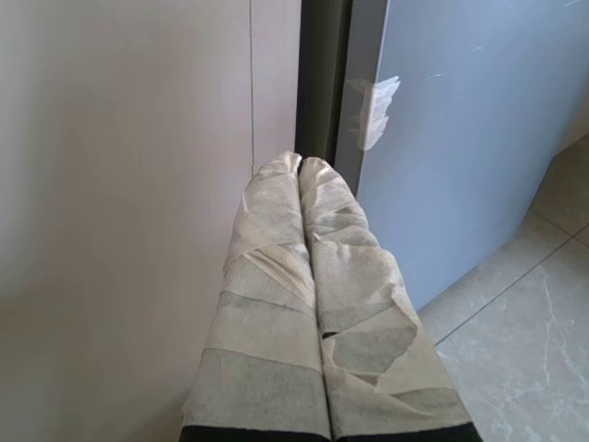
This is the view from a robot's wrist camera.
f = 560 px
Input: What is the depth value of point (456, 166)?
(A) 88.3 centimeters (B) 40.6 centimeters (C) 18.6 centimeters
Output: A
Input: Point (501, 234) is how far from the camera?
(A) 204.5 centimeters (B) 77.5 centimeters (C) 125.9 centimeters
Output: C
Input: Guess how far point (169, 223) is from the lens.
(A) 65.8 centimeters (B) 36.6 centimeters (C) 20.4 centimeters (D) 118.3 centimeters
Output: A
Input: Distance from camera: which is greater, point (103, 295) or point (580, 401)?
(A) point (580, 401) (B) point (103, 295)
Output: A
